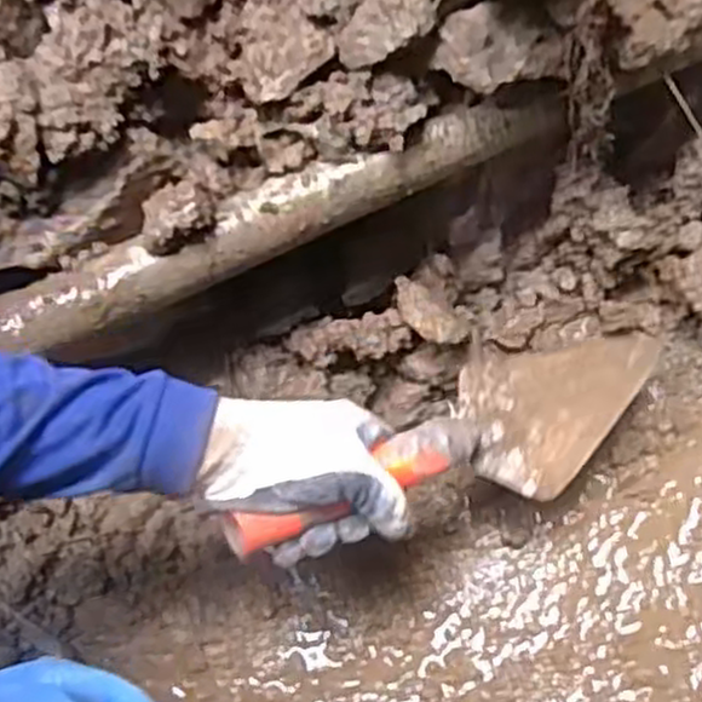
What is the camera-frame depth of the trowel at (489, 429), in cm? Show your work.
Edge pixels: (228, 543), (661, 346)
Physical size across the view ≈ 31.8 cm
Size in the image = √((661 − 228)² + (543 − 346)²) = 476 px
Focal length ≈ 910 px
Distance from the camera = focal length × physical size ÷ size in the image = 910 × 31.8 ÷ 476 = 60.8 cm
